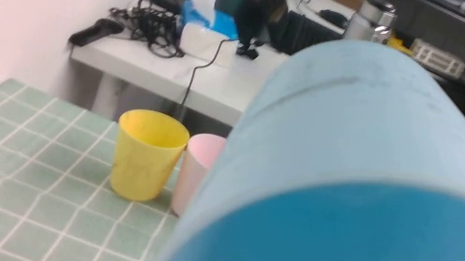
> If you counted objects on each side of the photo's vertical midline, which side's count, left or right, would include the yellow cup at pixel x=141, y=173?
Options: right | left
left
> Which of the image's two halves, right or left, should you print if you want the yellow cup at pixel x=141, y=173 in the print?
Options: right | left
left
